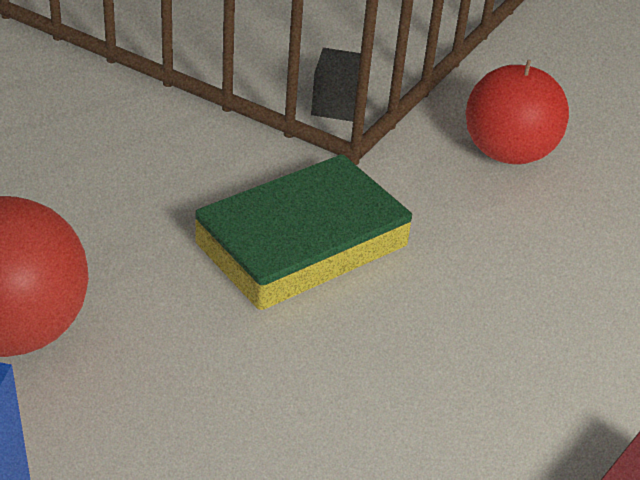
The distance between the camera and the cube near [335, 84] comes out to 28.5 in.
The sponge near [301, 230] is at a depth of 24.1 in.
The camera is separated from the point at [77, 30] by 30.8 in.
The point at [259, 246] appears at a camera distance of 23.6 in.
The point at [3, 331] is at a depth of 20.5 in.
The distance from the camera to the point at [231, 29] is 27.5 in.
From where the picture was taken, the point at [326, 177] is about 25.7 in away.
